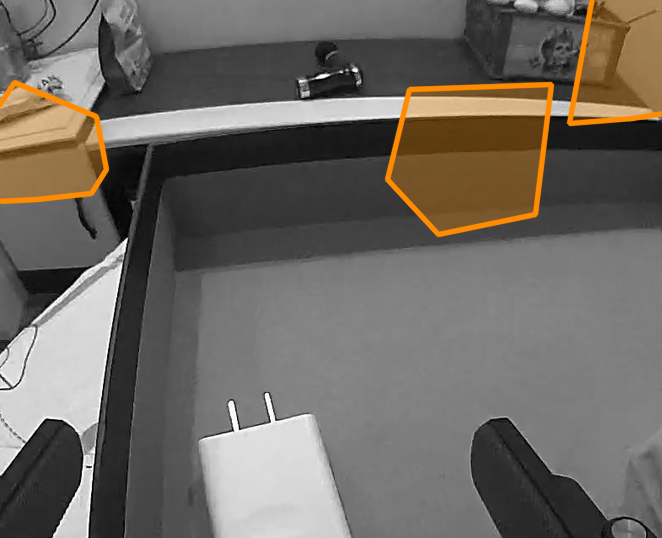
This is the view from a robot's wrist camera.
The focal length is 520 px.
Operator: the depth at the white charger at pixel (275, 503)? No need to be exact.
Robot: roughly 14 cm
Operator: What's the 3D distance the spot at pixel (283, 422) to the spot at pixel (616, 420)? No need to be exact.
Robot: roughly 13 cm
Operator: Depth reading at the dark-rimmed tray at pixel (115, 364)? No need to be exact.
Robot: roughly 14 cm
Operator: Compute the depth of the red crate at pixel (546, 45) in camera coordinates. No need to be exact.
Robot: roughly 93 cm
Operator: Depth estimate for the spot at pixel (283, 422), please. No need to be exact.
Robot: roughly 16 cm
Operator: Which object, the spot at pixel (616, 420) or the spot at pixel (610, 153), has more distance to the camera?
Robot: the spot at pixel (610, 153)
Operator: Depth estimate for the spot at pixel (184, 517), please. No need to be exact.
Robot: roughly 15 cm
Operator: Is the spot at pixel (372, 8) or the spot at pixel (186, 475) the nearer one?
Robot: the spot at pixel (186, 475)
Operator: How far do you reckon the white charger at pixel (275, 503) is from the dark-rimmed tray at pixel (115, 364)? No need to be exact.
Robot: roughly 6 cm
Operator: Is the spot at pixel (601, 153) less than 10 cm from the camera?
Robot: nope
